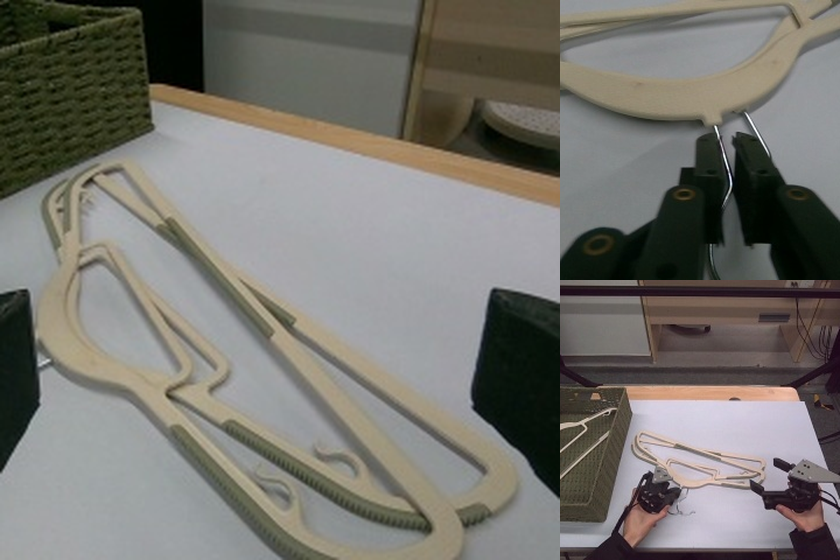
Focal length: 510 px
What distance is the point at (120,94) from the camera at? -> 19.4 inches
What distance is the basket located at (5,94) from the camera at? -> 15.7 inches
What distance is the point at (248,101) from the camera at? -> 67.1 inches
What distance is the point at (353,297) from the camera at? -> 13.1 inches
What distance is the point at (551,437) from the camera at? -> 3.3 inches
